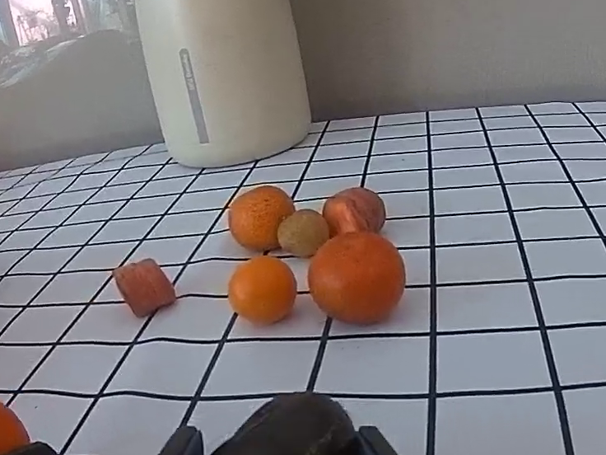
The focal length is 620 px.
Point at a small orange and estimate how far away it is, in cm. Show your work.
Location: (263, 288)
Opposite edges: (262, 255), (262, 324)
Size in the image = 324 - 255 = 69 px
True size ≈ 3.0 cm
Distance from the camera = focal length * true size / size in the image = 620 * 3.0 / 69 = 27.0 cm
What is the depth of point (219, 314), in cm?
29.8
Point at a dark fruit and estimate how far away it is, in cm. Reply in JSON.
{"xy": [295, 447], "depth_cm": 12.4}
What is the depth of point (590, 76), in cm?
50.9
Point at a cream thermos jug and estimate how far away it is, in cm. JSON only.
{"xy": [217, 30], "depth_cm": 44.2}
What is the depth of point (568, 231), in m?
0.302
